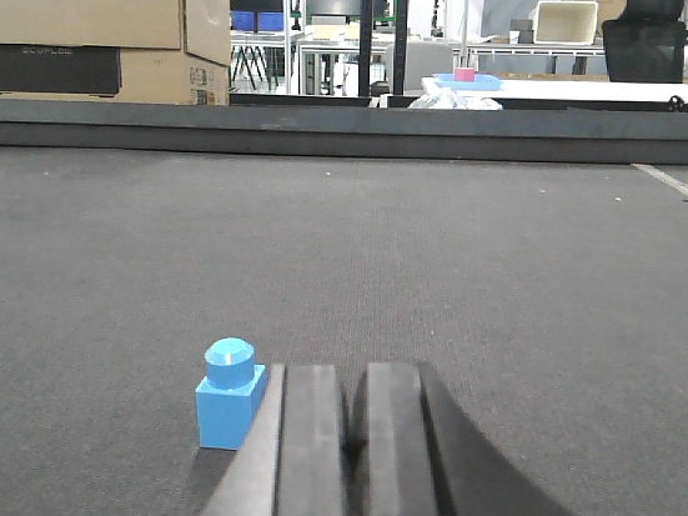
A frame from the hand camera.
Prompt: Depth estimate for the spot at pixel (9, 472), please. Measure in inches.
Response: 13.1

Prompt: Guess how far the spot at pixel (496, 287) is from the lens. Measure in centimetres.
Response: 54.5

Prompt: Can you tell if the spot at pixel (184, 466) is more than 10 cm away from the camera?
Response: yes

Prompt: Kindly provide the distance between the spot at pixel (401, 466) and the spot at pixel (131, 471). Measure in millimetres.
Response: 287

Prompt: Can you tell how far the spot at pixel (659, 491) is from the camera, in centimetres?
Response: 31.9

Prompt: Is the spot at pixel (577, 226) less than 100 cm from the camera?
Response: yes

